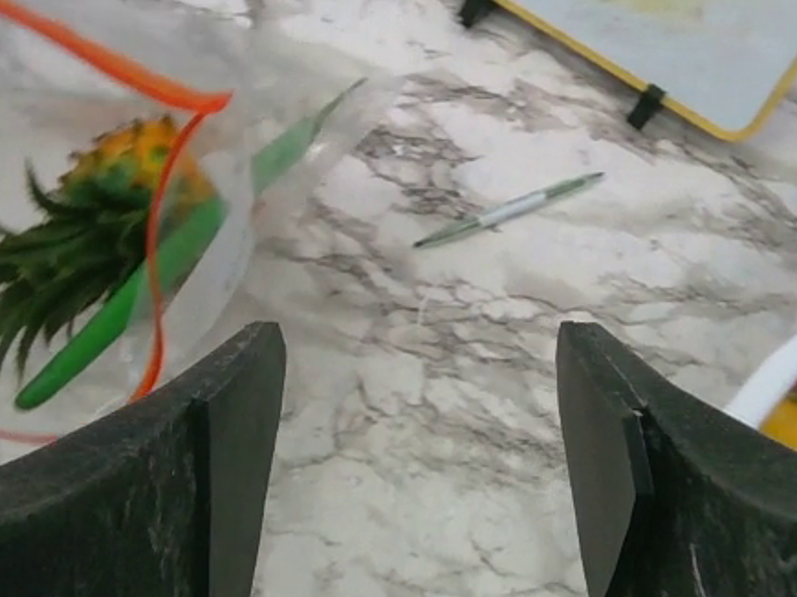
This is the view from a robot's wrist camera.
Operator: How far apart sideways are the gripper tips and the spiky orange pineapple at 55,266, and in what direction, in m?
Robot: left 0.157 m
